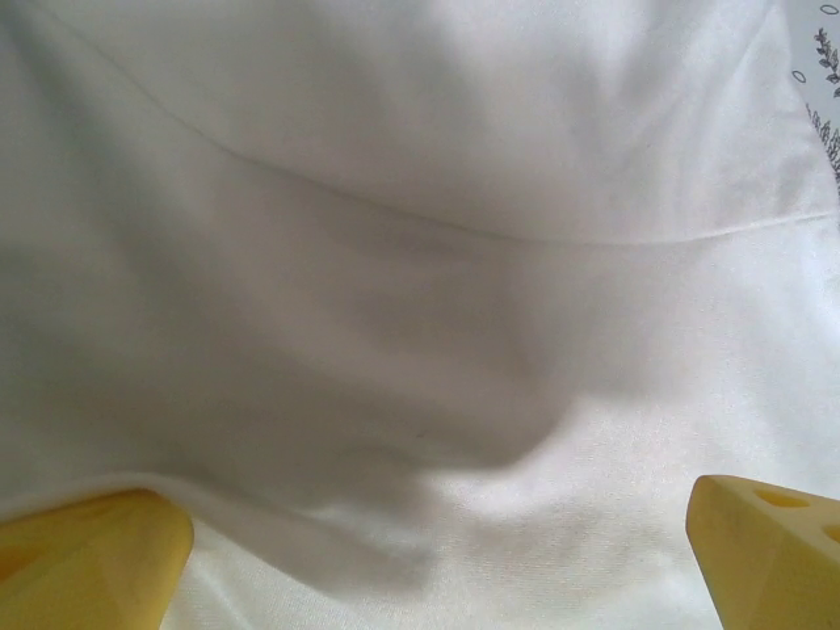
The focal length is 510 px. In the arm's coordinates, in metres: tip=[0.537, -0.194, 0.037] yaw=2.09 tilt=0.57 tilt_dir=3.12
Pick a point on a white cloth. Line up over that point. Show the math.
White cloth: at (421, 288)
Spot straight below the gripper: (410, 479)
Gap right in the picture: about 0.003 m
Gap up in the picture: about 0.040 m
Picture right, in the arm's axes = (cos(yaw), sin(yaw)) = (cos(2.09), sin(2.09)) = (-0.496, 0.868)
Picture up, in the arm's axes = (-sin(yaw), cos(yaw)) = (-0.868, -0.496)
Move = gap right * picture right + gap up * picture up = 0.003 * (-0.496, 0.868) + 0.040 * (-0.868, -0.496) = (-0.036, -0.017) m
Target = tip + move = (0.537, -0.194) + (-0.036, -0.017) = (0.501, -0.211) m
Distance to move = sqrt((-0.036)^2 + (-0.017)^2) = 0.040 m
Lined up to begin with (within 0.02 m)? 0.040 >= 0.02, so no
